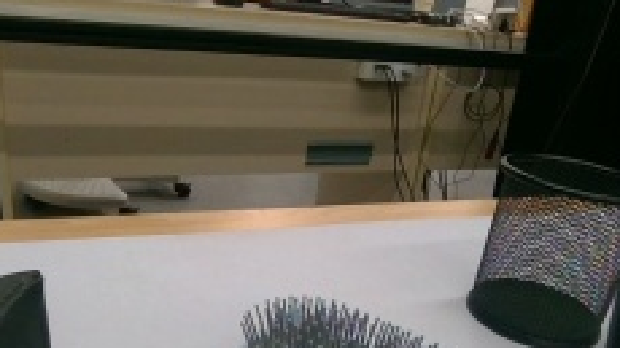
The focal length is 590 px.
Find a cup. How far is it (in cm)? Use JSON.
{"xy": [572, 211], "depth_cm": 31.7}
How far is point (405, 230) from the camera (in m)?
0.51
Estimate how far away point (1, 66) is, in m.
1.27
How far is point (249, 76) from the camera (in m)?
1.47
